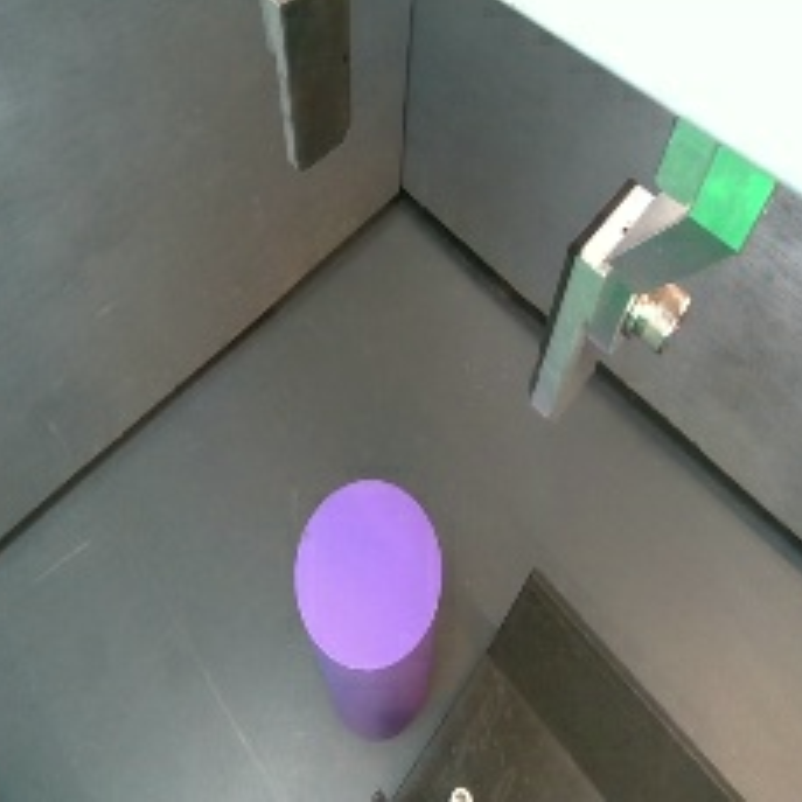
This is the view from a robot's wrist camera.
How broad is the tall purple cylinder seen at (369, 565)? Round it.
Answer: Approx. 4 centimeters.
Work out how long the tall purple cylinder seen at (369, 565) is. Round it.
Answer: Approx. 10 centimeters.
